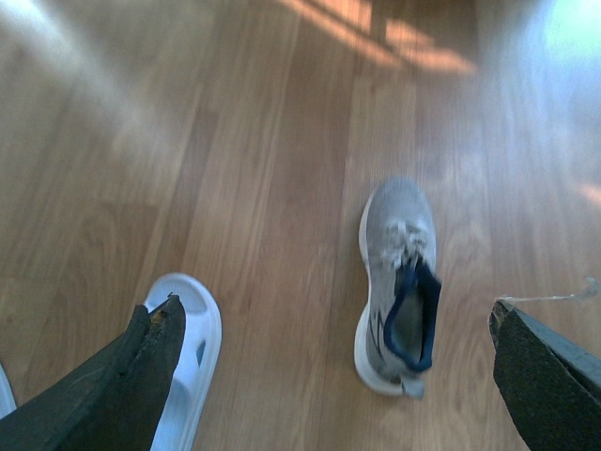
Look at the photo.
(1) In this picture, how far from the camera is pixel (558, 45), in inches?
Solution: From where the picture was taken, pixel (558, 45) is about 24.5 inches away.
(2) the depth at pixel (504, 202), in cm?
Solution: Looking through the camera, pixel (504, 202) is about 51.9 centimetres away.
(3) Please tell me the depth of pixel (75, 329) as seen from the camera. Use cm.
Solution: The camera sees pixel (75, 329) at a depth of 48.0 centimetres.
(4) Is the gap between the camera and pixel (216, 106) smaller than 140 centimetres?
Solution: Yes
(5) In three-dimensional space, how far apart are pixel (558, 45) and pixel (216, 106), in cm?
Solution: As the crow flies, pixel (558, 45) to pixel (216, 106) is 57.8 centimetres.
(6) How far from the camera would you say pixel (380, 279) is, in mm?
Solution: Measured from the camera, pixel (380, 279) is 404 millimetres away.
